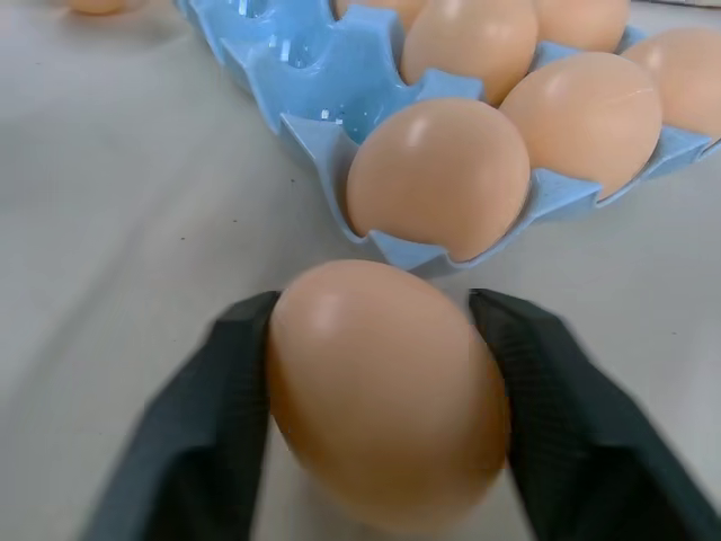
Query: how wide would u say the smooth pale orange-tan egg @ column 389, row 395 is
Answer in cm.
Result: 5.0 cm
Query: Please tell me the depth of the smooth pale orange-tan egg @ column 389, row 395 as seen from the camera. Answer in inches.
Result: 2.8 in
